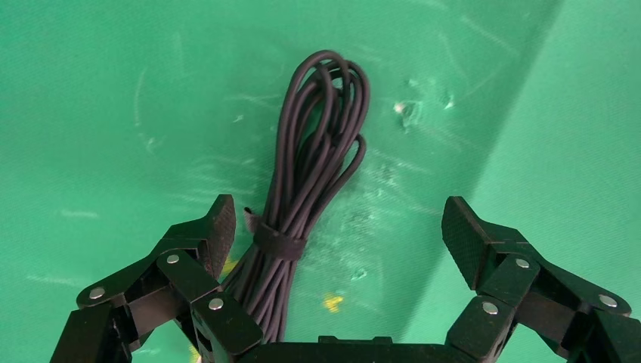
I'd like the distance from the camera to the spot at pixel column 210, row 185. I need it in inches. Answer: 7.6 in.
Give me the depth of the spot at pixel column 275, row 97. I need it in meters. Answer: 0.186 m.
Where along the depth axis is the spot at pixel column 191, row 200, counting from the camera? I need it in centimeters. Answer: 19.5 cm.
